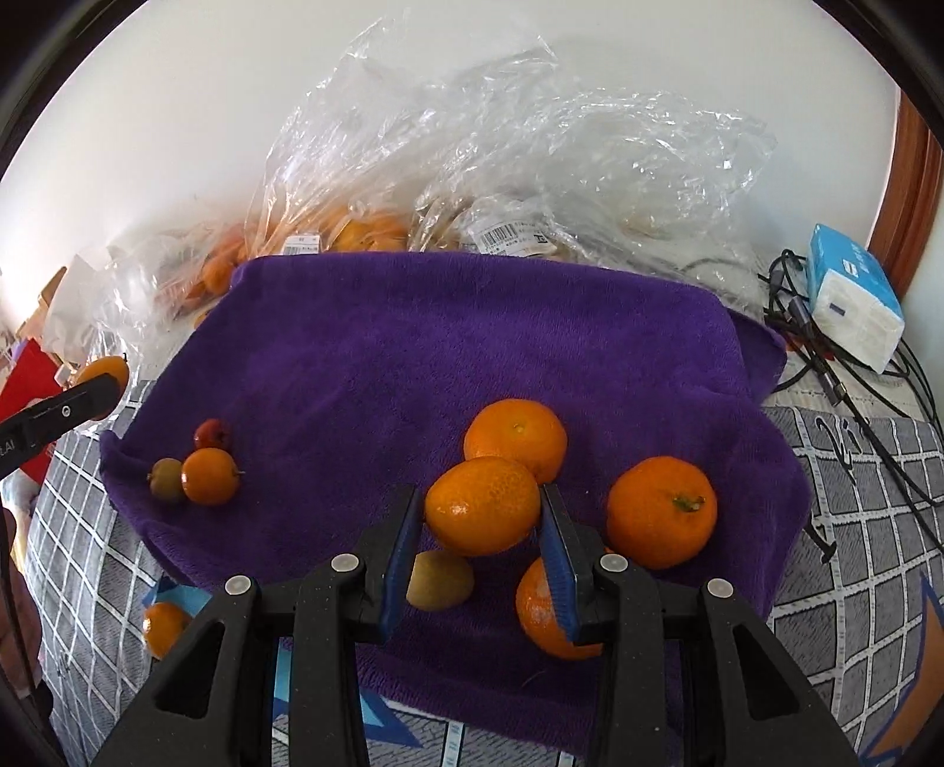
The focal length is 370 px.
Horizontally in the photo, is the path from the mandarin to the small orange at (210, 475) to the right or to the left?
left
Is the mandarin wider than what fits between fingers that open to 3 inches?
nope
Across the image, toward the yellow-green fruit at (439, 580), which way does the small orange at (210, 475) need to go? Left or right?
right
